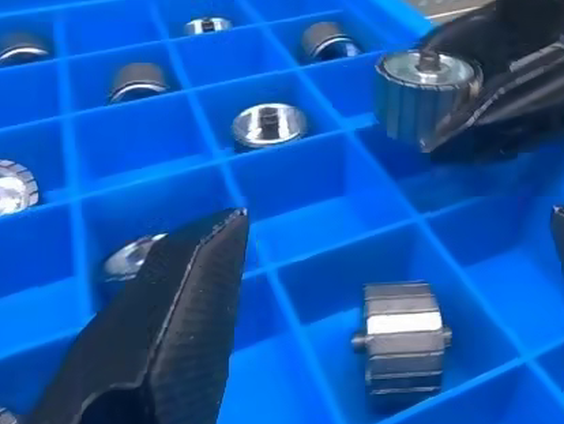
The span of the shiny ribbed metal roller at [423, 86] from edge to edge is 0.031 meters.
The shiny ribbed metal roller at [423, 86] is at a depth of 0.171 meters.
